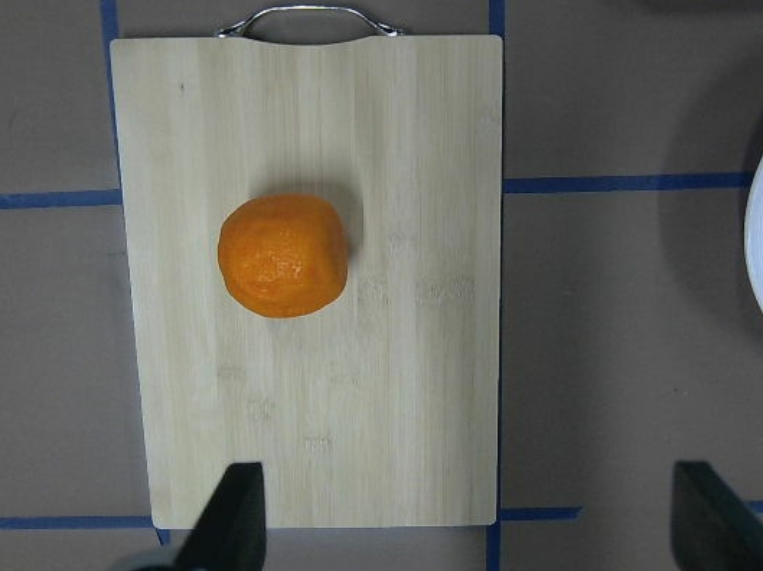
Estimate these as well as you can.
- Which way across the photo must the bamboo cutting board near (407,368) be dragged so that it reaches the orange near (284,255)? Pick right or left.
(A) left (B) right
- (A) left
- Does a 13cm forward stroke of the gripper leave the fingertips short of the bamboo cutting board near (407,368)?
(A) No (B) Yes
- (B) Yes
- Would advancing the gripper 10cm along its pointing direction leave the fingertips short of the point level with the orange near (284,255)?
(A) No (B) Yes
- (B) Yes
